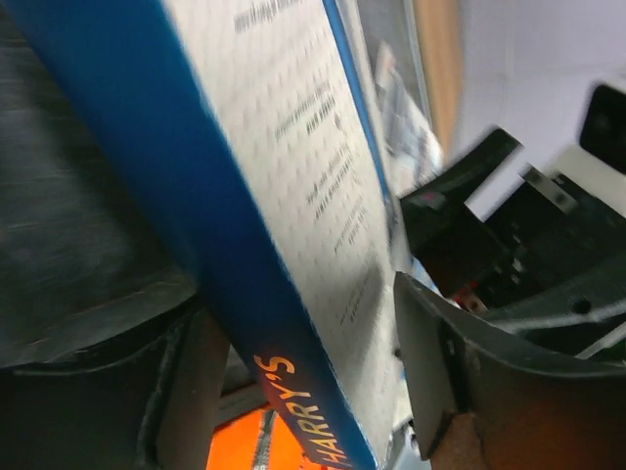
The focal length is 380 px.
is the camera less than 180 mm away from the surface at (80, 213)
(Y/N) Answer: Y
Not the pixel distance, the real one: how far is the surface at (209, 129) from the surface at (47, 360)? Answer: 93 mm
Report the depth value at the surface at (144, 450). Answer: 73 mm
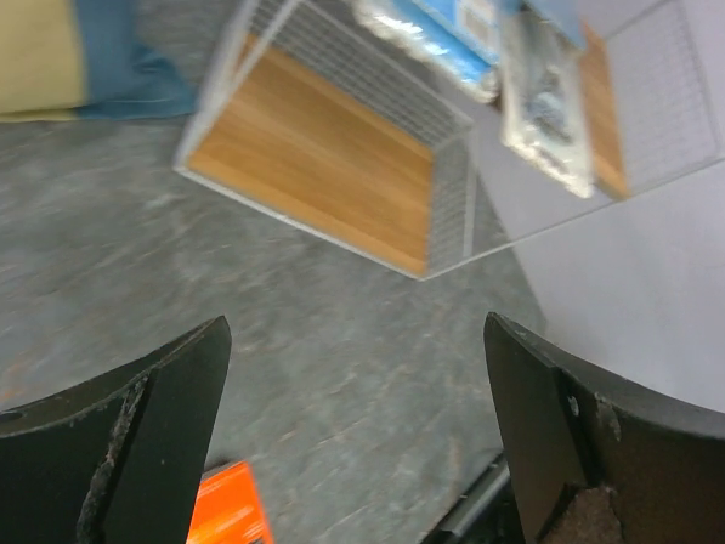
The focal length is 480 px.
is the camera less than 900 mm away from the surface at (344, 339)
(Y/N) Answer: Y
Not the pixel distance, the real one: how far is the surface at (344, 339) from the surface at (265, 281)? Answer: 102 mm
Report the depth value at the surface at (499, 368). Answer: 134 mm
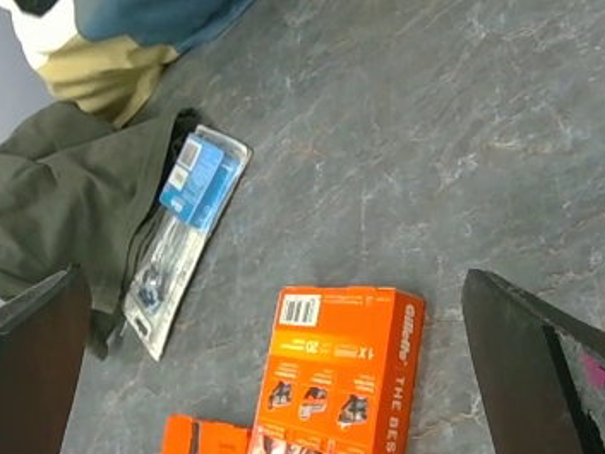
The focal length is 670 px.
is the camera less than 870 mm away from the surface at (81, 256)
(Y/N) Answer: Y
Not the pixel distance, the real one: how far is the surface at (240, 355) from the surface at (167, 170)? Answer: 227 mm
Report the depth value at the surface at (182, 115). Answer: 651 mm
